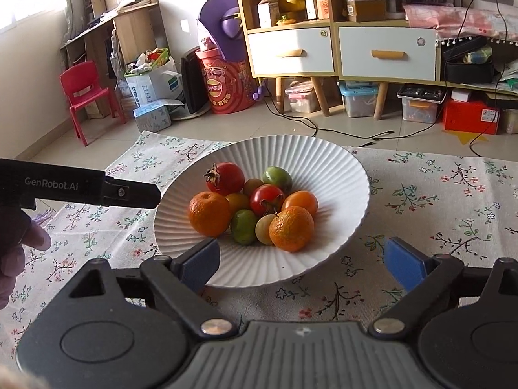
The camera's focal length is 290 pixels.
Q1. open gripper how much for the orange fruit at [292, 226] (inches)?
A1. 1.2

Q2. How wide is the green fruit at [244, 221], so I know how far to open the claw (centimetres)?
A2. 2.3

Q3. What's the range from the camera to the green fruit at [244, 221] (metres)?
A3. 0.260

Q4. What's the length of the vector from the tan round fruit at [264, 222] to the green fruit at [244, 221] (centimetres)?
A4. 2.1

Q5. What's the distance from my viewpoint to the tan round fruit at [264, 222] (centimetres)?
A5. 25.1

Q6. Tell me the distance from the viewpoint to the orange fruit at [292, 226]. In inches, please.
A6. 8.6

